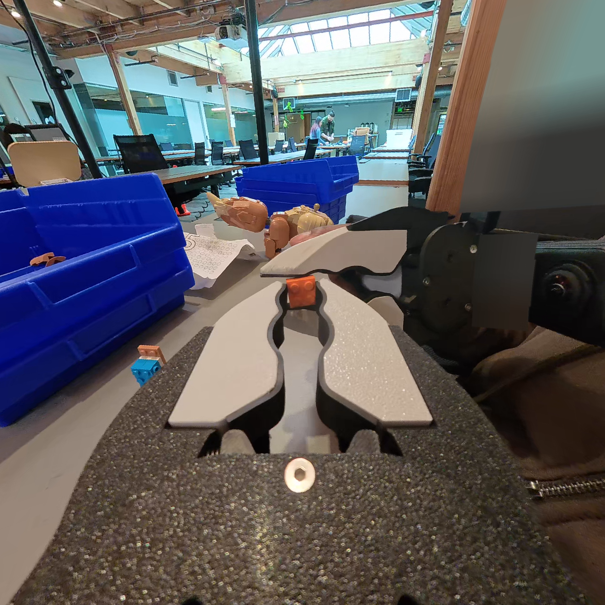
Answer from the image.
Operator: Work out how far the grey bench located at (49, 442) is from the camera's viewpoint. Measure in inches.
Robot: Approximately 7.2 inches.
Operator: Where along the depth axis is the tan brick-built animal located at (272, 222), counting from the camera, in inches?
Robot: 16.3 inches.
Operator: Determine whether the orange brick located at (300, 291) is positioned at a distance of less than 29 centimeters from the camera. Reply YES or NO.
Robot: YES.
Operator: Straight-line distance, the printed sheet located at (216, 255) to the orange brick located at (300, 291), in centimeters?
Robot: The distance is about 27.9 centimeters.
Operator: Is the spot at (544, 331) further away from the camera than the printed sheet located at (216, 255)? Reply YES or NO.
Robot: NO.
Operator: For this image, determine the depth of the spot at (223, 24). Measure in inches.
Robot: The spot at (223, 24) sits about 178.0 inches away.
